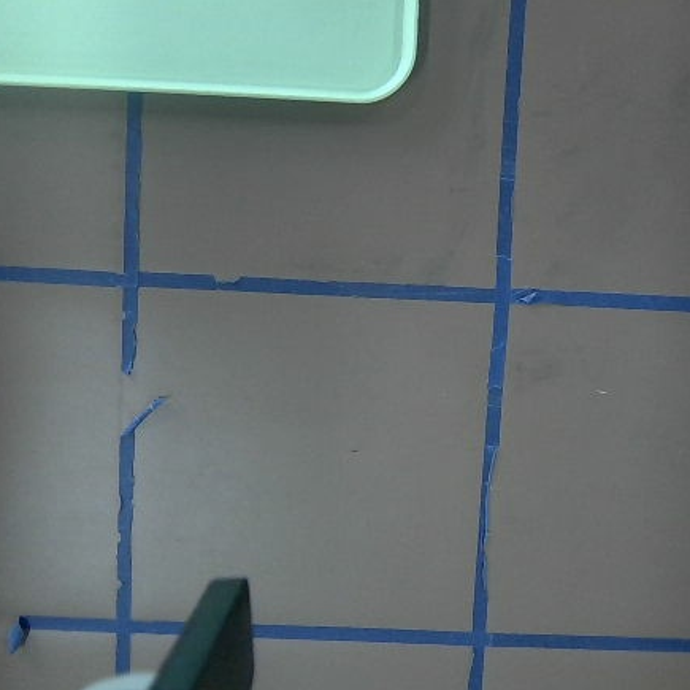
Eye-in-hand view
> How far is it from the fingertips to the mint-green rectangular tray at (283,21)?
40.4 cm
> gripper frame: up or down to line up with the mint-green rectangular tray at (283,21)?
up
